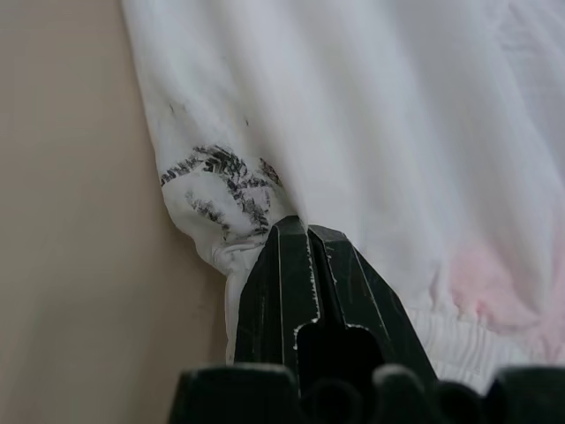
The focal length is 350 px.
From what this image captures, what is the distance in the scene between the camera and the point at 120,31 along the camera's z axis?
0.371ft

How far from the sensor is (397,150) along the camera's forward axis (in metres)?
0.110

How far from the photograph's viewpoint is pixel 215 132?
0.100 m

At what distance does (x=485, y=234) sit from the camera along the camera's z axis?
114mm

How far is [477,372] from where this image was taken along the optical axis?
9.6cm

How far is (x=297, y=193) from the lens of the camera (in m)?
0.097

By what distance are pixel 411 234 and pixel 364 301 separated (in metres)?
0.050

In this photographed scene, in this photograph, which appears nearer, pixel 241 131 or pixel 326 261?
pixel 326 261

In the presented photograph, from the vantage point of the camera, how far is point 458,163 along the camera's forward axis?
0.117m

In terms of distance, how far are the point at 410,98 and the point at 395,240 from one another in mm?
50

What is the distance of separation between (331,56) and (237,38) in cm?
3.1

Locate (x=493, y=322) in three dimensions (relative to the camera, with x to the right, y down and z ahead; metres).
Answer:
(0.066, 0.034, 0.105)

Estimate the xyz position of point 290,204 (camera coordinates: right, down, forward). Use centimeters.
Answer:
(0.4, -0.2, 9.7)

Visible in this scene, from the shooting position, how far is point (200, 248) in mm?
98

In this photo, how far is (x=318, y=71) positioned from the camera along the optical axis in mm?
112

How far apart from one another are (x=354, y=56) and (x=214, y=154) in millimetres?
57

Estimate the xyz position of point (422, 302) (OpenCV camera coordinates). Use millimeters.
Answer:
(41, 26, 99)

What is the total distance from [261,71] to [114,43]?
5.0 cm

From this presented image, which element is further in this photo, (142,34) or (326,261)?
(142,34)

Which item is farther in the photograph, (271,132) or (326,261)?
(271,132)

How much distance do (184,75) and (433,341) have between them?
10.6 cm
